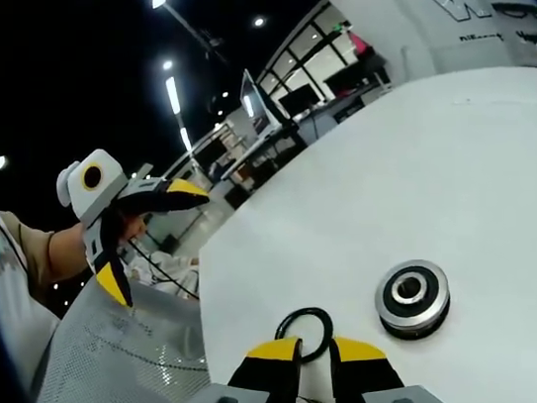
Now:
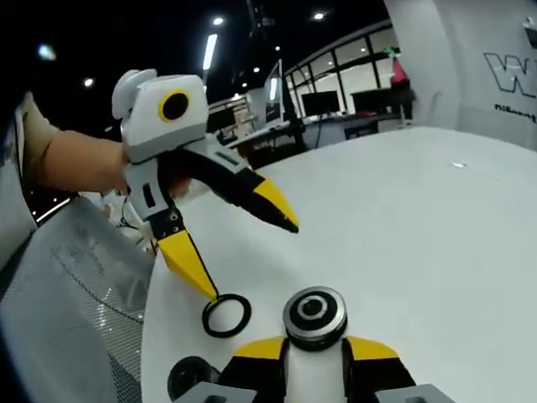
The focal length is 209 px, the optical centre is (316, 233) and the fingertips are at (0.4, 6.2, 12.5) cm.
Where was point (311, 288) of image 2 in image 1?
[400, 266]
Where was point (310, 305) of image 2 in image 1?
[404, 286]
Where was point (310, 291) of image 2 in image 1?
[400, 269]
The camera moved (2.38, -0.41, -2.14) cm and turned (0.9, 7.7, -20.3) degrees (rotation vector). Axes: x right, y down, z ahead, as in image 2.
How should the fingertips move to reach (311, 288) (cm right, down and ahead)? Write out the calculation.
Match in image 1: (400, 266)
Lens distortion: too large to triangulate
Depth by eye ≈ 14.6 cm
Right of the camera = (x - centre x) × depth / focal length = (311 - 316) × 14.6 / 209 = -0.3 cm
Down from the camera = (y - centre y) × depth / focal length = (288 - 233) × 14.6 / 209 = 3.8 cm
Offset = (right, down, depth) - fingertips = (-0.3, 3.8, 14.6) - (0.4, 6.2, 12.5) = (-0.7, -2.4, 2.1) cm
Would closing now pinch that exact spot? no
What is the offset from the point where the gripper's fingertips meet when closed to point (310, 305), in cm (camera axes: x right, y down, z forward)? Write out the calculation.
Match in image 1: (404, 286)
Lens distortion: too large to triangulate
Depth by eye ≈ 13.2 cm
Right of the camera ≈ -0.4 cm
Down from the camera ≈ 4.7 cm
Offset = (right, down, depth) - fingertips = (-0.4, 4.7, 13.2) - (0.4, 6.2, 12.5) = (-0.8, -1.5, 0.7) cm
Would closing now pinch that exact spot? maybe
